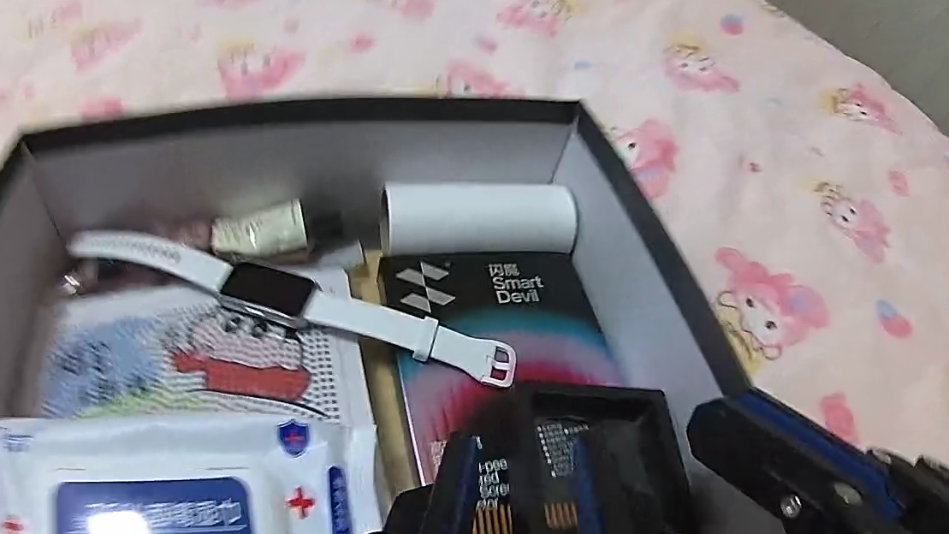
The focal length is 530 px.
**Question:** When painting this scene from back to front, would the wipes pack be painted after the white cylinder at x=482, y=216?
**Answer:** Yes

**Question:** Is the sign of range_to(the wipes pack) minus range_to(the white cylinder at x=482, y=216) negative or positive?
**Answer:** Negative

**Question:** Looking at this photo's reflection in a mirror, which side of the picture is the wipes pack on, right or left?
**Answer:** Right

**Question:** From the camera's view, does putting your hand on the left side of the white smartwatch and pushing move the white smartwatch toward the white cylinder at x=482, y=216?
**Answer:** Yes

